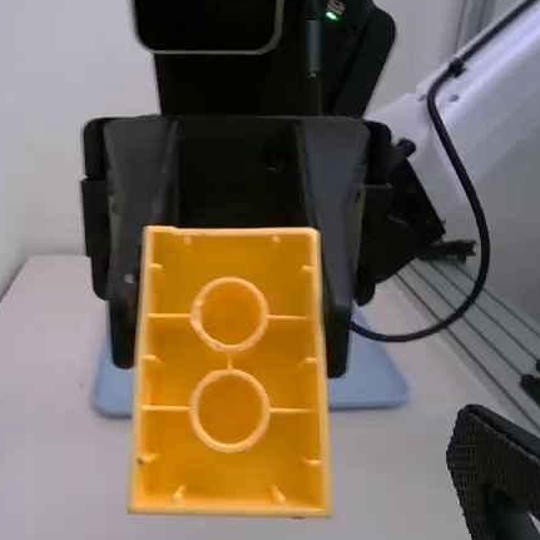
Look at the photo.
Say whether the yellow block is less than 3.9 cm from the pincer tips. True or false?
true

